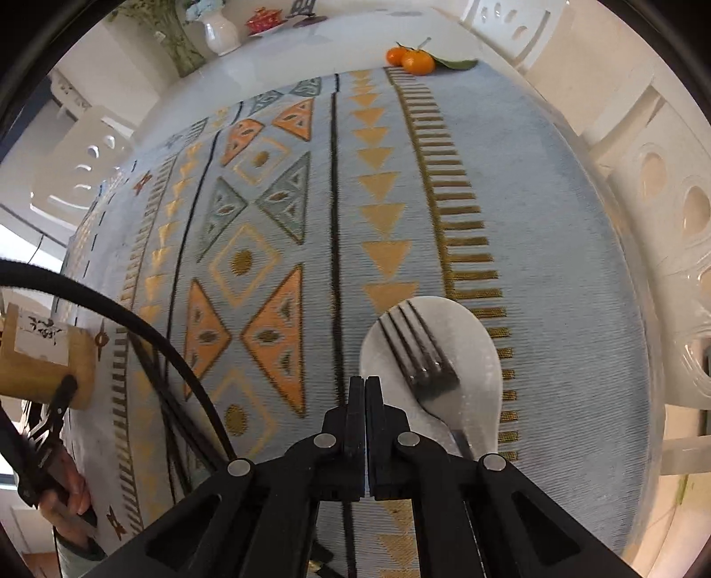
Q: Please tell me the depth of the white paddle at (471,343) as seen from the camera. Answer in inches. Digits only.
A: 4.9
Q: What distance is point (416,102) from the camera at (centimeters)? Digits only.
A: 17.9
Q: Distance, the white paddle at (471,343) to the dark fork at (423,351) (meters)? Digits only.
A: 0.025
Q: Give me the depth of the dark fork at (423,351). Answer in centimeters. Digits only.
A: 12.9
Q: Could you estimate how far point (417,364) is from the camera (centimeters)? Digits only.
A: 12.8
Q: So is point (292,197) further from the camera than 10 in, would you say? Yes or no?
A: no
